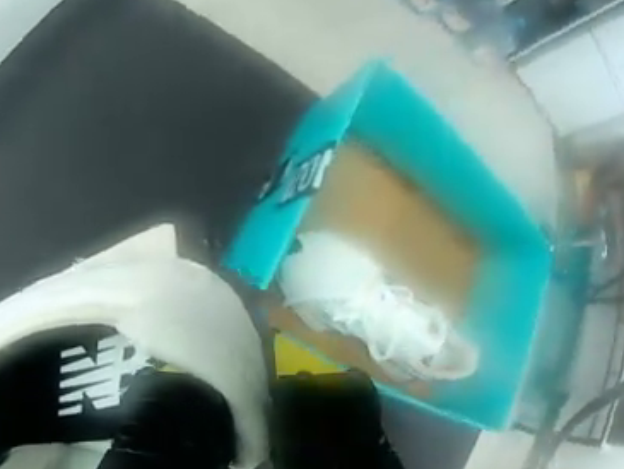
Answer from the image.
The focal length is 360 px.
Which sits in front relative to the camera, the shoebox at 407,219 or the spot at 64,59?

the spot at 64,59

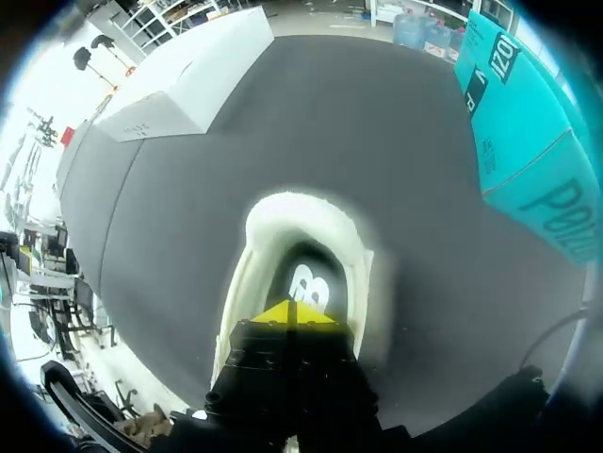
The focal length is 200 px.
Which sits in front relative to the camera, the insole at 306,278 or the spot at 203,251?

the insole at 306,278

